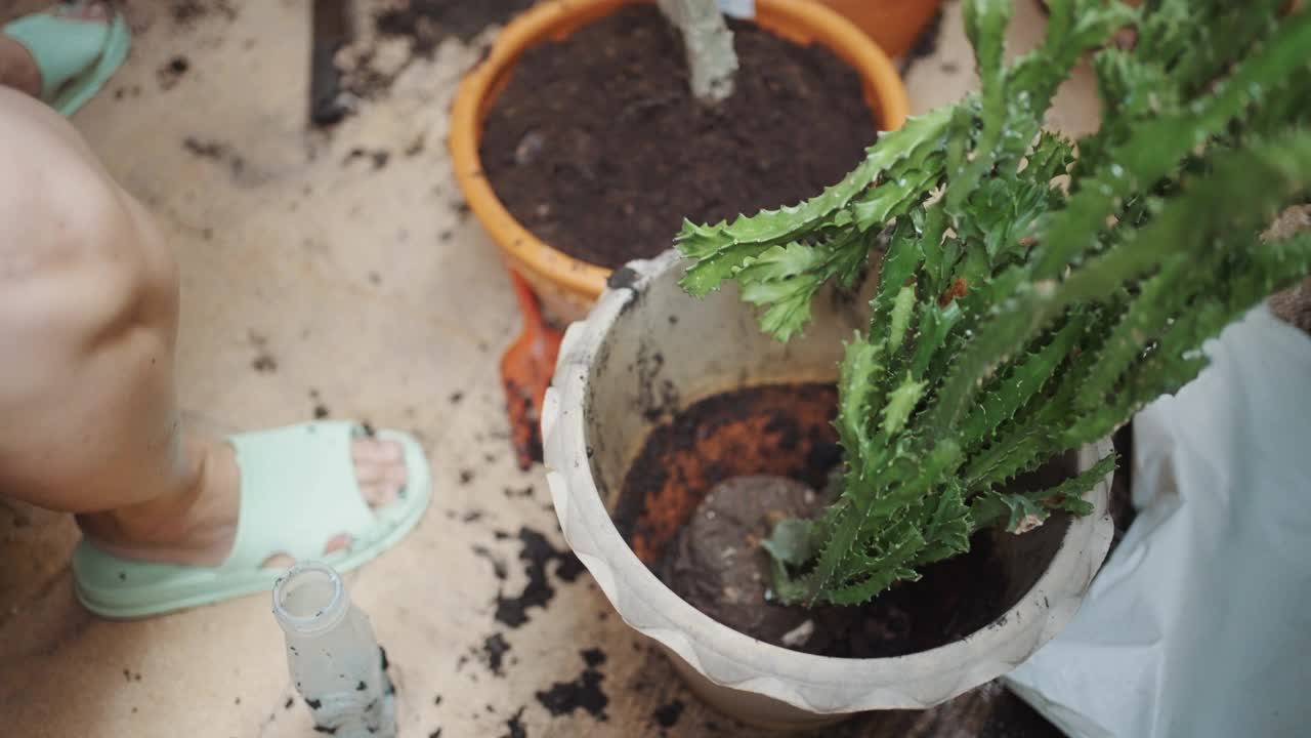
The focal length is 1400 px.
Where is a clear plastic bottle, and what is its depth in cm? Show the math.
Position in the image: (333, 654)
Endpoints: (294, 566), (370, 737)
Span in pixels = √((370 - 294)² + (737 - 566)²) = 187 px
True span ≈ 10.3 cm
Depth = focal length × true span / span in pixels = 1400 × 10.3 / 187 = 77.1 cm
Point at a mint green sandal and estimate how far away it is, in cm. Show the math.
Position in the image: (269, 524)
Endpoints: (83, 603), (424, 456)
Span in pixels = √((424 - 83)² + (603 - 456)²) = 371 px
True span ≈ 24.0 cm
Depth = focal length × true span / span in pixels = 1400 × 24.0 / 371 = 90.6 cm
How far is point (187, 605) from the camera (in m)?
0.885
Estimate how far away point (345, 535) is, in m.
0.906
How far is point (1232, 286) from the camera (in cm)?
56.4
